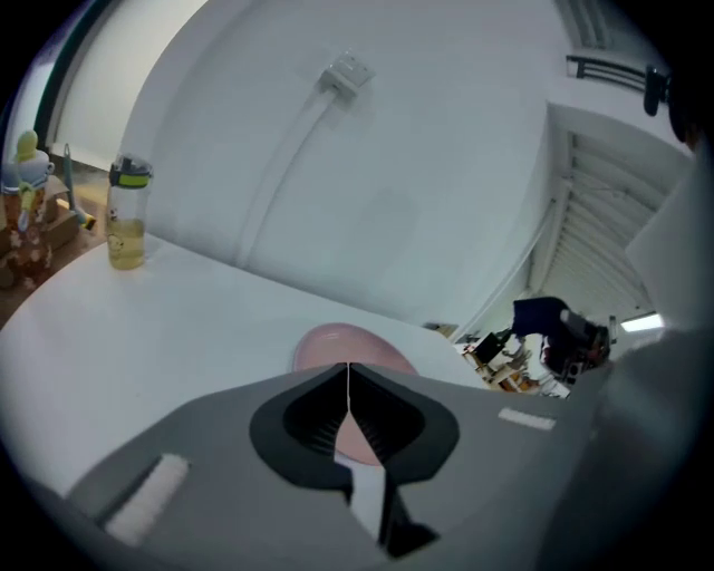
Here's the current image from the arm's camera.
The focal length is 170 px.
As for the spot at (270, 338) and the spot at (474, 172), the farther away is the spot at (474, 172).
The real-world distance between the spot at (270, 338) and the spot at (340, 301) is approximately 35.0 cm.
From where the picture was taken, the spot at (340, 301) is about 59.7 cm away.
The camera's distance to the spot at (264, 191) comes out to 32.1 cm.
The spot at (208, 193) sits 26.6 cm from the camera.
The depth of the spot at (391, 247) is 54.3 cm.
Relative to the camera, the spot at (356, 239) sits at a depth of 48.1 cm.
